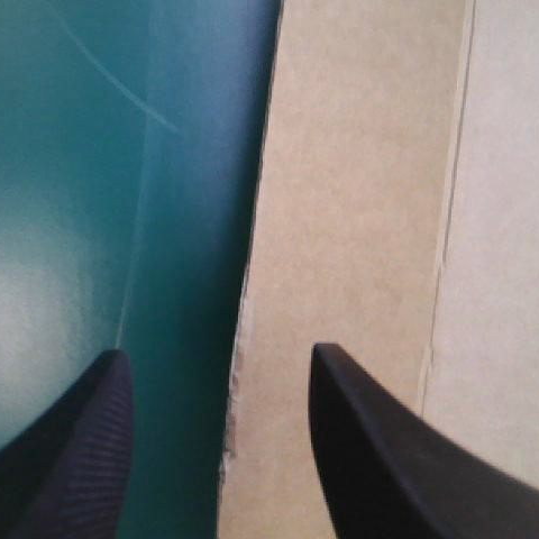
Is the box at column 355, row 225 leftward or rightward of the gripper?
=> right
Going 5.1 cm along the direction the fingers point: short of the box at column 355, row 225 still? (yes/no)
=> Yes
